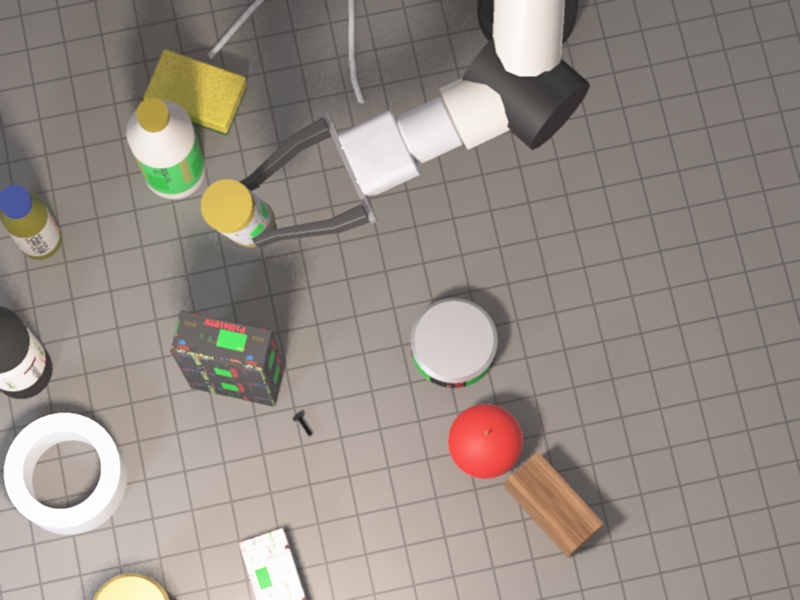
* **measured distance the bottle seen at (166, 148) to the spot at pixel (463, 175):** 0.3 meters
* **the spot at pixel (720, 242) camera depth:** 2.0 meters
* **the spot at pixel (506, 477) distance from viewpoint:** 1.9 meters
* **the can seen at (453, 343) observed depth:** 1.9 meters
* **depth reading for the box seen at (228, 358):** 1.8 meters
